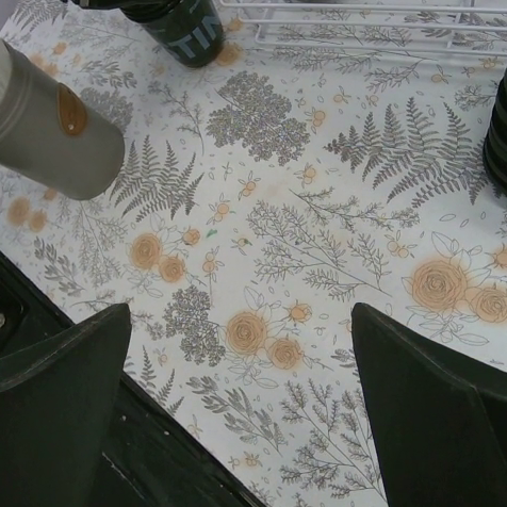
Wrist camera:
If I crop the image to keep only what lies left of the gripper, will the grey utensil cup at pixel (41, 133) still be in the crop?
Yes

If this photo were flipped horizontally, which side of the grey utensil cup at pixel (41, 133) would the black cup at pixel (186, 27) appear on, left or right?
Left

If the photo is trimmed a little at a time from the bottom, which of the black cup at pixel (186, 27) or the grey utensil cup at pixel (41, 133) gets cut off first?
The grey utensil cup

